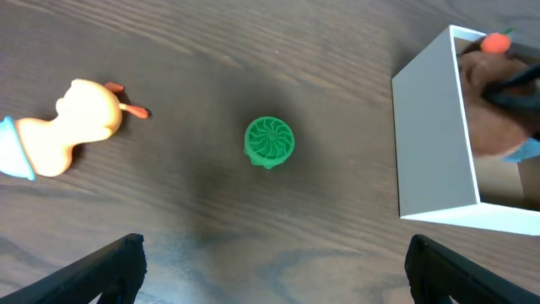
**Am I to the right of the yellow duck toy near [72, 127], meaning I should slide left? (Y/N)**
Y

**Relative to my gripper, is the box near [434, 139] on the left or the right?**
right

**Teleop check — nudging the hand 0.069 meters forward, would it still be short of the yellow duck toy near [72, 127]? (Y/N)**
Y

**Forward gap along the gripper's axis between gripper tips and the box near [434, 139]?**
approximately 17.9 centimeters

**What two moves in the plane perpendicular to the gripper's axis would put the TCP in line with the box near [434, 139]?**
right: 16.3 centimeters, down: 3.6 centimeters

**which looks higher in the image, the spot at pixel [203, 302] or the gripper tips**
the gripper tips

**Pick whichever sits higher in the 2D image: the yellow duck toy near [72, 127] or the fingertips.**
the yellow duck toy near [72, 127]

